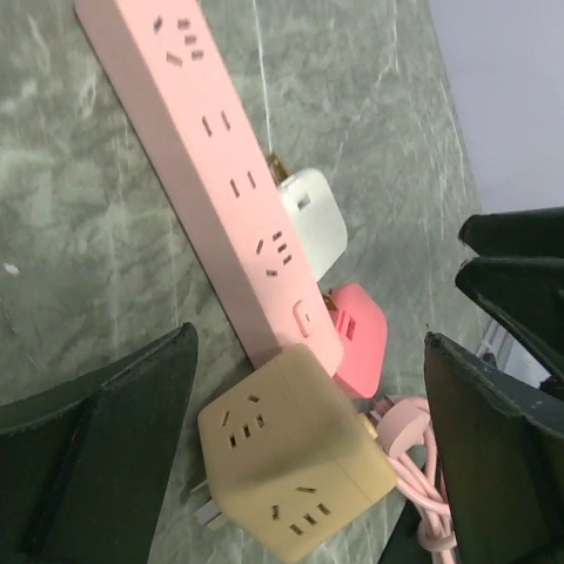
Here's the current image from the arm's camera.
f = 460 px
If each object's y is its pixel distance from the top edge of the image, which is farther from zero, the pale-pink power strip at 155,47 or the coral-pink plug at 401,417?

the coral-pink plug

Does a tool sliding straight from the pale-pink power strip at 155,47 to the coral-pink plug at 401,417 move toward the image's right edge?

yes

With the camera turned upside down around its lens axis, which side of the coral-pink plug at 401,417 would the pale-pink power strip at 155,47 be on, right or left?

right

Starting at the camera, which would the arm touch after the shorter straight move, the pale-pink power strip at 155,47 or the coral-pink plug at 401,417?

the pale-pink power strip

